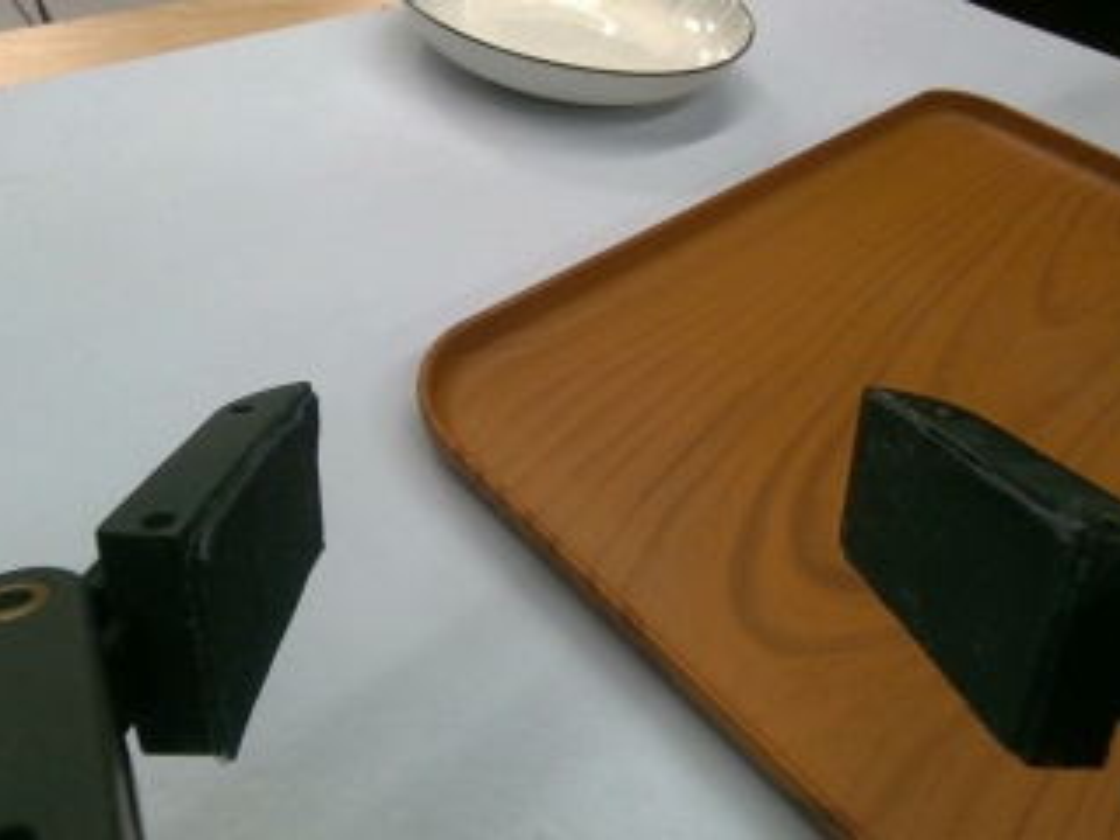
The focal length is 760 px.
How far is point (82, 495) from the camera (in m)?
0.189
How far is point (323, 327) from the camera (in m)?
0.238
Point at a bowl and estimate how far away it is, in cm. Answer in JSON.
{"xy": [582, 71], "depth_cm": 31.6}
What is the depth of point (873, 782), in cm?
16.0
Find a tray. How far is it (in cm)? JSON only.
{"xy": [957, 260], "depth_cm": 30.7}
